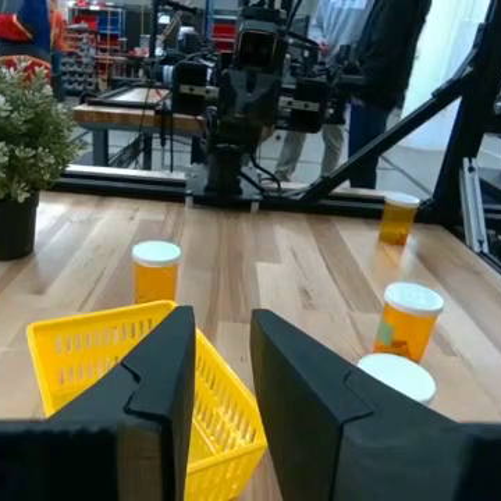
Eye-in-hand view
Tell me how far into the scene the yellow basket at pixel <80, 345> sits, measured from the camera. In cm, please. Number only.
32.4
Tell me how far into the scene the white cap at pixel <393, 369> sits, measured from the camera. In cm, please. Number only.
27.6
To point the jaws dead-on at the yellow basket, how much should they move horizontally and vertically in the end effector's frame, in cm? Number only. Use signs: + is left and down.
(8.8, 11.7)
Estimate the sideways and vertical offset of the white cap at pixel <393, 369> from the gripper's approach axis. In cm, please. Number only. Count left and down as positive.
(-11.6, 10.6)
